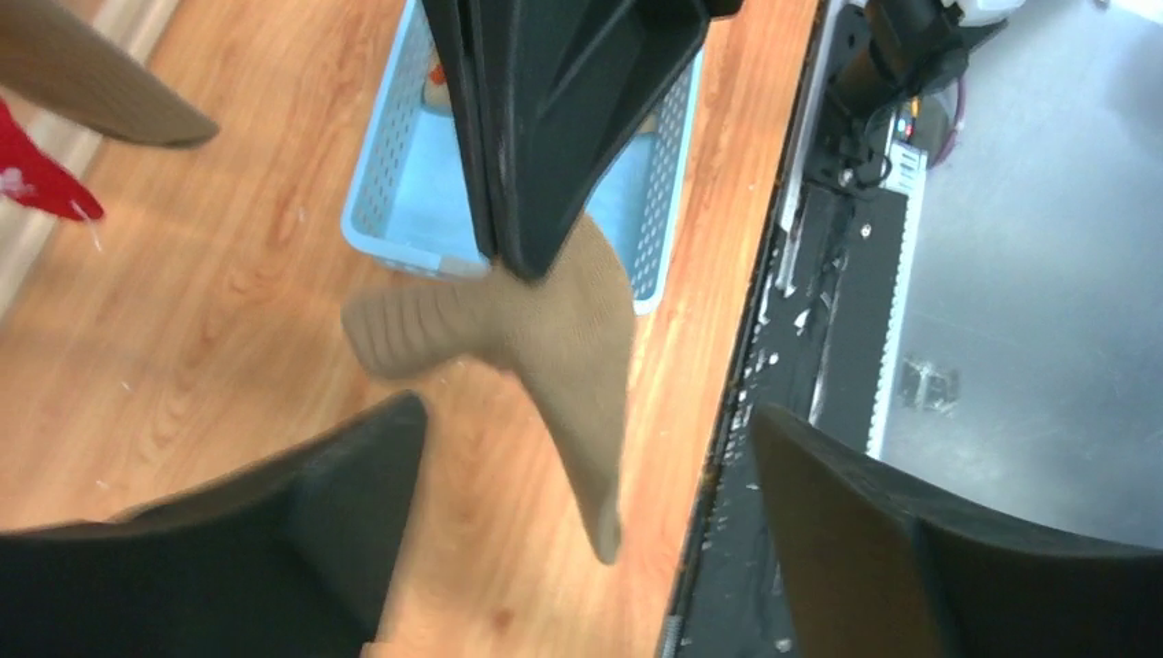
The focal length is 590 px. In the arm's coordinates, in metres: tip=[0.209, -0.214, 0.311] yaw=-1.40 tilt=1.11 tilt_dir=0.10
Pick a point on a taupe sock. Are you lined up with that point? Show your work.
Taupe sock: at (546, 329)
Spot straight below the gripper: (586, 410)
Gap right in the picture ≈ -0.011 m
Gap up in the picture ≈ 0.018 m
Picture right, in the arm's axes = (cos(yaw), sin(yaw)) = (cos(-1.40), sin(-1.40)) = (0.170, -0.985)
Picture up, in the arm's axes = (-sin(yaw), cos(yaw)) = (0.985, 0.170)
Move = gap right * picture right + gap up * picture up = -0.011 * (0.170, -0.985) + 0.018 * (0.985, 0.170) = (0.016, 0.014) m
Goal = tip + move = (0.209, -0.214) + (0.016, 0.014) = (0.225, -0.200) m
Length of the move = sqrt(0.016^2 + 0.014^2) = 0.021 m
Lined up (within 0.02 m)? 0.021 >= 0.02, so no
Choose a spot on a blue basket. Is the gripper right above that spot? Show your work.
Blue basket: at (405, 220)
Spot straight below the gripper: (586, 410)
Gap right in the picture ≈ -0.105 m
Gap up in the picture ≈ 0.172 m
Picture right, in the arm's axes = (cos(yaw), sin(yaw)) = (cos(-1.40), sin(-1.40)) = (0.170, -0.985)
Picture up, in the arm's axes = (-sin(yaw), cos(yaw)) = (0.985, 0.170)
Move = gap right * picture right + gap up * picture up = -0.105 * (0.170, -0.985) + 0.172 * (0.985, 0.170) = (0.152, 0.133) m
Goal = tip + move = (0.209, -0.214) + (0.152, 0.133) = (0.361, -0.081) m
Length of the move = sqrt(0.152^2 + 0.133^2) = 0.202 m
Lined up (within 0.02 m)? 0.202 >= 0.02, so no
